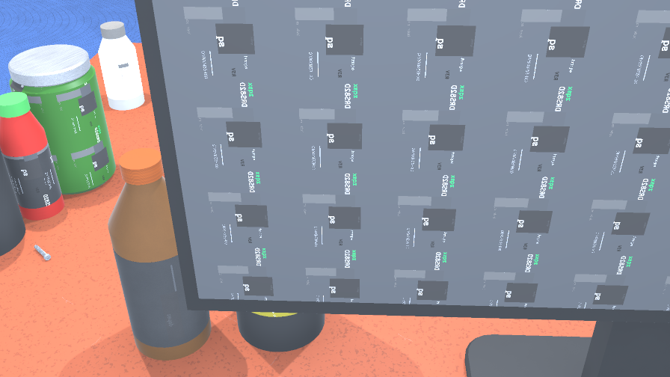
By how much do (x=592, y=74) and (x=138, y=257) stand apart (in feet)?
1.100

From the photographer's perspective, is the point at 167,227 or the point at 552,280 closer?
the point at 552,280

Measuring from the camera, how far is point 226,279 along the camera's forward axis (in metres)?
0.442

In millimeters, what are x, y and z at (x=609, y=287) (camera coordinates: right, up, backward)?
(170, -61, -431)

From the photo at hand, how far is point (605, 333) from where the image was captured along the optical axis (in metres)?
0.476

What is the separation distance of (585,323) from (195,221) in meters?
0.366

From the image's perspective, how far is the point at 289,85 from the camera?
36.5 cm

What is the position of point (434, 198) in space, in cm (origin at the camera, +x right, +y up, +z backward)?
(5.7, -0.6, -40.0)

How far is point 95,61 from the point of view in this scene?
1.082m

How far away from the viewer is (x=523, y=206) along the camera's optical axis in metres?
0.401

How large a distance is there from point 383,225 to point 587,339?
10.26 inches

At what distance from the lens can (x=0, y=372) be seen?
56.2cm

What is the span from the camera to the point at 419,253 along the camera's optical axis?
0.424m

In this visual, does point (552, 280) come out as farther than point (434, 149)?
Yes

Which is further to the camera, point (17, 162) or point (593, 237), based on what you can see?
point (17, 162)

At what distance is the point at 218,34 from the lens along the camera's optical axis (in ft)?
1.152
